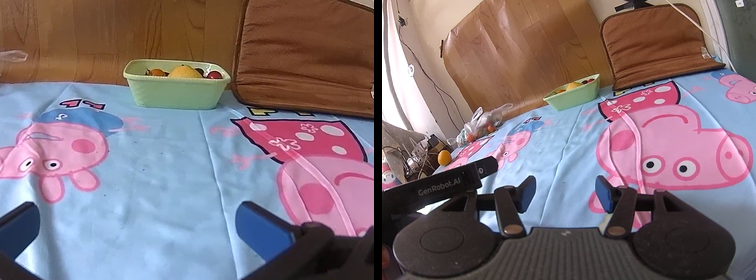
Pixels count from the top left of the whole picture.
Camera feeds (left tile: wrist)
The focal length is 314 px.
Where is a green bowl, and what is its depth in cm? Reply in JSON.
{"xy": [178, 91], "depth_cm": 47.8}
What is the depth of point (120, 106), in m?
0.498
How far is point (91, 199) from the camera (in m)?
0.283
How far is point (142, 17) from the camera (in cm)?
60.4
